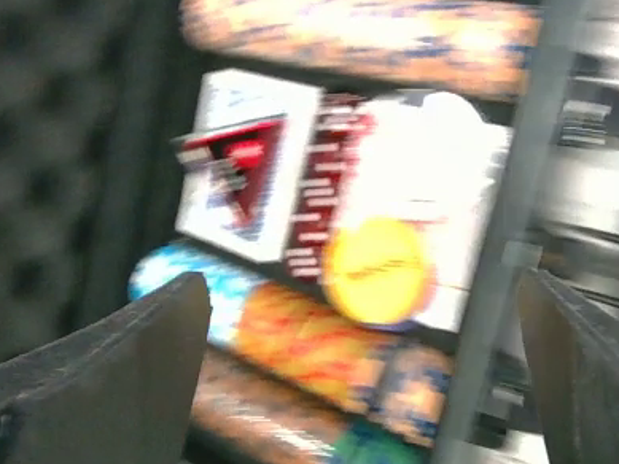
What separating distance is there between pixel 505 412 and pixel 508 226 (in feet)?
0.240

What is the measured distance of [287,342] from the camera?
0.972 feet

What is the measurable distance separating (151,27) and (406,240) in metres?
0.178

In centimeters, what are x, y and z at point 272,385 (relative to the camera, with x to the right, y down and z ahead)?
(-1.7, 7.4, 31.2)

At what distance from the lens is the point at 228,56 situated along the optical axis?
33.9 centimetres

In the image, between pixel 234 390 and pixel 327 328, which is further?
pixel 234 390

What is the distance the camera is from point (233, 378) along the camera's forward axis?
323 millimetres

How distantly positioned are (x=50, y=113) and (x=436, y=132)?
8.06 inches

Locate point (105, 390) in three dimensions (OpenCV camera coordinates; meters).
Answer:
(-0.031, 0.024, 0.100)

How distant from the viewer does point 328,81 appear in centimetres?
30.2

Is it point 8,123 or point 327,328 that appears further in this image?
point 8,123

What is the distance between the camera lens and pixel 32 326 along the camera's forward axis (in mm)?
365

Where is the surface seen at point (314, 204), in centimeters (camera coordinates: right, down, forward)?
(0.3, -1.4, 30.8)

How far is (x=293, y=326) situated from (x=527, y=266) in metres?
0.117

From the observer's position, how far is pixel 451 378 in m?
0.243

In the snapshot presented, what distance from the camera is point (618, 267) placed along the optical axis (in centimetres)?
22.8

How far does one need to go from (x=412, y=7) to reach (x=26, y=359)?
20.7 cm

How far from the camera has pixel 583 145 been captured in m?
0.247

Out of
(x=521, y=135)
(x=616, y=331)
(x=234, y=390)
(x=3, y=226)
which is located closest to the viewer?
(x=616, y=331)

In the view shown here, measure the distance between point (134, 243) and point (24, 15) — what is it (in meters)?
0.127

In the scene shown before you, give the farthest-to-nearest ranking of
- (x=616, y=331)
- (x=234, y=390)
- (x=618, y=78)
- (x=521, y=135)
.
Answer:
(x=234, y=390) → (x=618, y=78) → (x=521, y=135) → (x=616, y=331)

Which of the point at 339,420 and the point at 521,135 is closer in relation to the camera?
the point at 521,135

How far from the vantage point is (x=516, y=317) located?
23.5 centimetres
